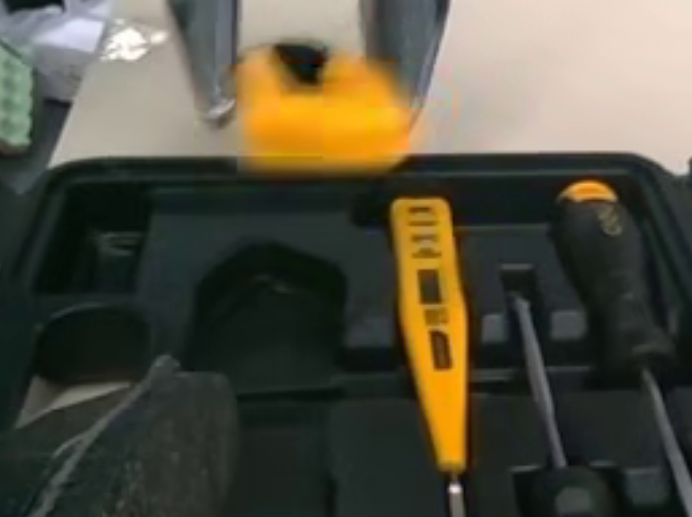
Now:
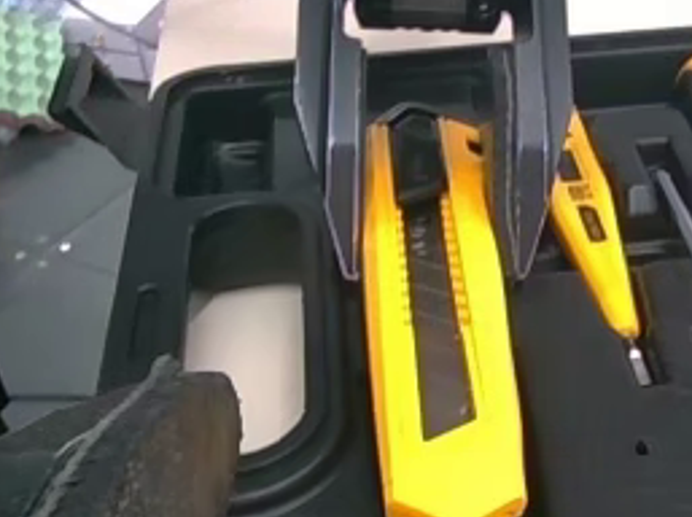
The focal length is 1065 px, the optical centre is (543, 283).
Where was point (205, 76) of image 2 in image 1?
[89, 167]
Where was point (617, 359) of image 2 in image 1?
[434, 495]
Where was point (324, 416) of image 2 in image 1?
out of view
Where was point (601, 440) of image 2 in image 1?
out of view
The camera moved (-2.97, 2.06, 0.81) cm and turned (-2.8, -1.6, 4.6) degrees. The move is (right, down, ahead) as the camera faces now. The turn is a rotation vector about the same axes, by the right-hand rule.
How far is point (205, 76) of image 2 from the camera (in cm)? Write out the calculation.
In image 1: (89, 167)
Lens distortion: small
With the camera's turn undone = (89, 167) rotated by (2.8, 1.6, -4.6) degrees = (111, 151)
Shift in x = 111 − 205 = -94 px
Pixels from centre = 111 − 543 = -432 px
Depth = (focal length × move right − pixels from centre × move ahead) ÷ shift = (1065 × (-2.97) − (-432) × 0.81) ÷ (-94) = (-3163.05 − (-349.92)) ÷ (-94) = -2813.13 ÷ (-94) = 29.9 cm
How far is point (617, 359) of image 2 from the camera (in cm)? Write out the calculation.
In image 1: (434, 495)
Lens distortion: small
With the camera's turn undone = (434, 495) rotated by (2.8, 1.6, -4.6) degrees = (480, 448)
Shift in x = 480 − 617 = -137 px
Pixels from centre = 480 − 543 = -63 px
Depth = (focal length × move right − pixels from centre × move ahead) ÷ shift = (1065 × (-2.97) − (-63) × 0.81) ÷ (-137) = (-3163.05 − (-51.03)) ÷ (-137) = -3112.02 ÷ (-137) = 22.7 cm
